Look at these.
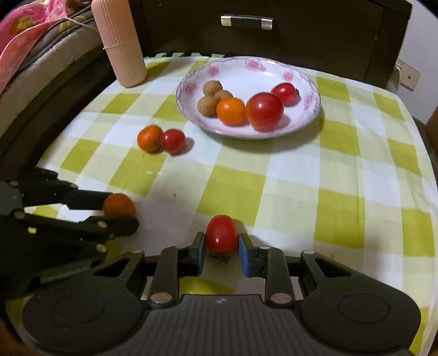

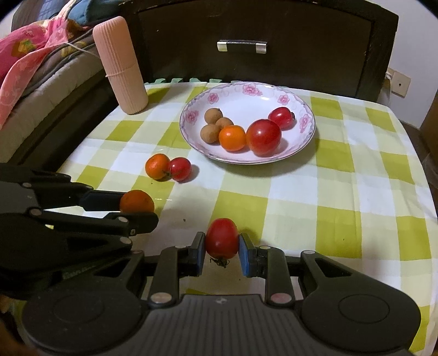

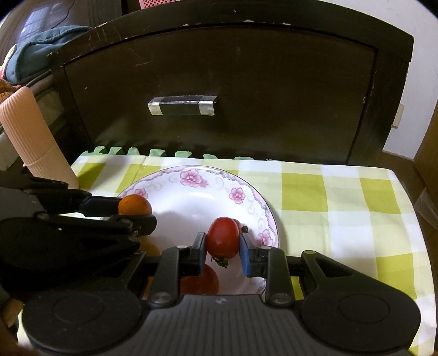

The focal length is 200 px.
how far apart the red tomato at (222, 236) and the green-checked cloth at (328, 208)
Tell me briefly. About 5.8 inches.
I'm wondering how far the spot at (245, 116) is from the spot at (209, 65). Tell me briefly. Straight line: 3.1 inches.
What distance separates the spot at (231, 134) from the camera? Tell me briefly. Approximately 10.4 inches.
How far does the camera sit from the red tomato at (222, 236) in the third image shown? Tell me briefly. Approximately 5.3 inches.
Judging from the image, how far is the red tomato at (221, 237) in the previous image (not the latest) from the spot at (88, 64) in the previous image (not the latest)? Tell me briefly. Estimated: 16.6 inches.
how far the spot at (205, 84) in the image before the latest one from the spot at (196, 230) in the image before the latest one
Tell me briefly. My estimate is 11.8 inches.
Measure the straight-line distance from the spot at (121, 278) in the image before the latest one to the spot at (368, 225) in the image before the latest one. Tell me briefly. They're about 9.2 inches apart.
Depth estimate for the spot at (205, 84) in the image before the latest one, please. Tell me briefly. Somewhere near 14.5 inches.
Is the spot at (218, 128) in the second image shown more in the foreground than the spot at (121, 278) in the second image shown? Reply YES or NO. NO
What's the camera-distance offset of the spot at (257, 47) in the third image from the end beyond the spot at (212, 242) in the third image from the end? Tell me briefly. 6.7 inches more distance.
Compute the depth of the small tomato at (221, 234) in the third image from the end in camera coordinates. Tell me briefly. About 5.2 inches.
